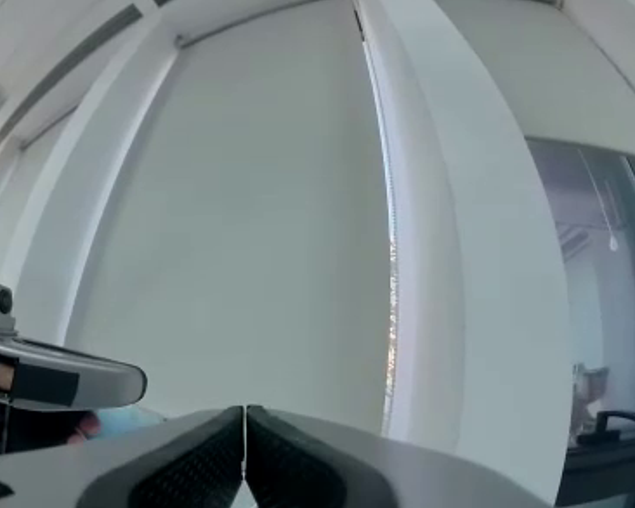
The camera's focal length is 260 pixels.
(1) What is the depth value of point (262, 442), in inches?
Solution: 3.2 inches, roughly.
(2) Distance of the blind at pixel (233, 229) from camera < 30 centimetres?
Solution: No
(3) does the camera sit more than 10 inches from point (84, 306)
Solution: Yes
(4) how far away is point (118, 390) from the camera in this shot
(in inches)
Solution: Depth: 4.4 inches.
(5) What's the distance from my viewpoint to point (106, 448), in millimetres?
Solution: I'd estimate 48 millimetres.
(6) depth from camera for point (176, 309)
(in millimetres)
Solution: It's 466 millimetres away.
